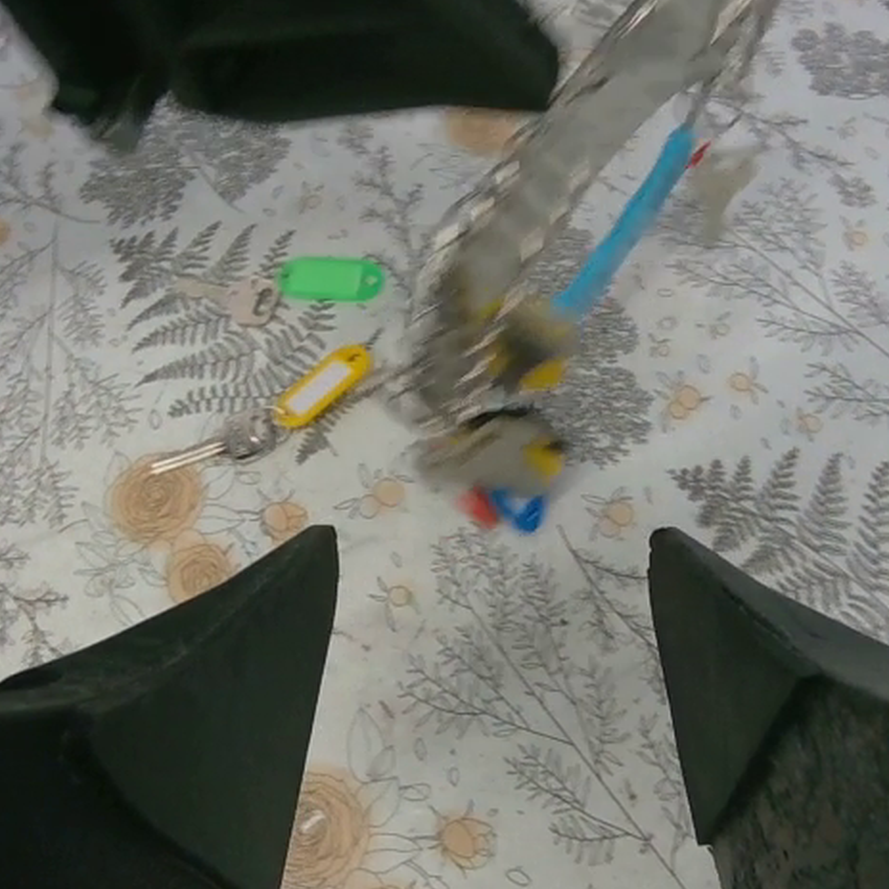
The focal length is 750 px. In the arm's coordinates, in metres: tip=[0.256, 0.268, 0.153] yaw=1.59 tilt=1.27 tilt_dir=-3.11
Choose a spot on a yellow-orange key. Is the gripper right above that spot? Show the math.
Yellow-orange key: pixel (349, 363)
Spot straight below the gripper: (513, 650)
Error right in the picture ≈ -0.070 m
Error up in the picture ≈ 0.120 m
Picture right, in the arm's axes = (cos(yaw), sin(yaw)) = (cos(1.59), sin(1.59)) = (-0.019, 1.000)
Picture up, in the arm's axes = (-sin(yaw), cos(yaw)) = (-1.000, -0.019)
Move = error right · picture right + error up · picture up = -0.070 · (-0.019, 1.000) + 0.120 · (-1.000, -0.019) = (-0.119, -0.072) m
New position = tip + move = (0.256, 0.268) + (-0.119, -0.072) = (0.137, 0.196) m
Distance to move = √((-0.119)² + (-0.072)²) = 0.139 m
Lined up (within 0.02 m)? 0.139 ≥ 0.02, so no
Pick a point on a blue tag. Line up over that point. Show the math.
Blue tag: pixel (524, 516)
Spot straight below the gripper: (513, 650)
Error right in the picture ≈ 0.005 m
Error up in the picture ≈ 0.052 m
Picture right, in the arm's axes = (cos(yaw), sin(yaw)) = (cos(1.59), sin(1.59)) = (-0.019, 1.000)
Picture up, in the arm's axes = (-sin(yaw), cos(yaw)) = (-1.000, -0.019)
Move = error right · picture right + error up · picture up = 0.005 · (-0.019, 1.000) + 0.052 · (-1.000, -0.019) = (-0.052, 0.004) m
New position = tip + move = (0.256, 0.268) + (-0.052, 0.004) = (0.204, 0.272) m
Distance to move = √((-0.052)² + 0.004²) = 0.052 m
Lined up before the move (within 0.02 m)? 0.052 ≥ 0.02, so no
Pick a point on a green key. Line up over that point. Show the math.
Green key: pixel (311, 276)
Spot straight below the gripper: (513, 650)
Error right in the picture ≈ -0.091 m
Error up in the picture ≈ 0.166 m
Picture right, in the arm's axes = (cos(yaw), sin(yaw)) = (cos(1.59), sin(1.59)) = (-0.019, 1.000)
Picture up, in the arm's axes = (-sin(yaw), cos(yaw)) = (-1.000, -0.019)
Move = error right · picture right + error up · picture up = -0.091 · (-0.019, 1.000) + 0.166 · (-1.000, -0.019) = (-0.164, -0.094) m
New position = tip + move = (0.256, 0.268) + (-0.164, -0.094) = (0.092, 0.174) m
Distance to move = √((-0.164)² + (-0.094)²) = 0.189 m
Lined up before the move (within 0.02 m)? 0.189 ≥ 0.02, so no
